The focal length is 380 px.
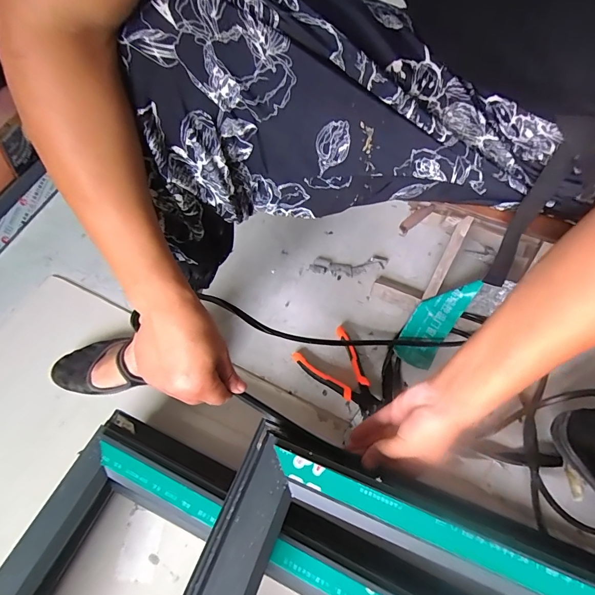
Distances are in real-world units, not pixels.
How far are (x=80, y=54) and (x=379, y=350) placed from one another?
54.9 centimetres

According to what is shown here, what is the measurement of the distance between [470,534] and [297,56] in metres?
0.425

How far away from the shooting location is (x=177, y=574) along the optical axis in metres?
0.493

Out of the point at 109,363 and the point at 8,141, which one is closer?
the point at 109,363

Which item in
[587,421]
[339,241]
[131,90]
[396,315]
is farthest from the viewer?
[339,241]

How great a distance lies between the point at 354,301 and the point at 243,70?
0.472 metres

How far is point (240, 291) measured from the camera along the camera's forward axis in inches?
28.69

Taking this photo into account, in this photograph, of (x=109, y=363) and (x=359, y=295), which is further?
(x=359, y=295)

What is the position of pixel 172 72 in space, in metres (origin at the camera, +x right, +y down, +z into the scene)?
(-0.095, -0.170, 0.291)

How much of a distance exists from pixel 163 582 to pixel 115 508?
0.115m

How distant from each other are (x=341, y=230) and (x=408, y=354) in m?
0.298

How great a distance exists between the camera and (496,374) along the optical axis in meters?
0.336

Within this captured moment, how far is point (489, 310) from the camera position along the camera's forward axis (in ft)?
2.063

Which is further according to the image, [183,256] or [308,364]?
[308,364]

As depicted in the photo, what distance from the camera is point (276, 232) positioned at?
31.40 inches

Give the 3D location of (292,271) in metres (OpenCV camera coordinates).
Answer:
(-0.011, -0.052, 0.757)

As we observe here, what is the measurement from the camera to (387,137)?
348mm

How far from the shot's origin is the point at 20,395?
1.989 ft

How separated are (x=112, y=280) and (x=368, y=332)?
513 mm

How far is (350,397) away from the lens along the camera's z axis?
0.591 m

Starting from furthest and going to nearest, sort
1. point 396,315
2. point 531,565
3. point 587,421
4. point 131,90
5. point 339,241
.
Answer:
1. point 339,241
2. point 396,315
3. point 587,421
4. point 531,565
5. point 131,90

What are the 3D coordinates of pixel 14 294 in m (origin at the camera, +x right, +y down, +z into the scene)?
(-0.537, -0.005, 0.729)

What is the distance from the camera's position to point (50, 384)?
1.981 feet
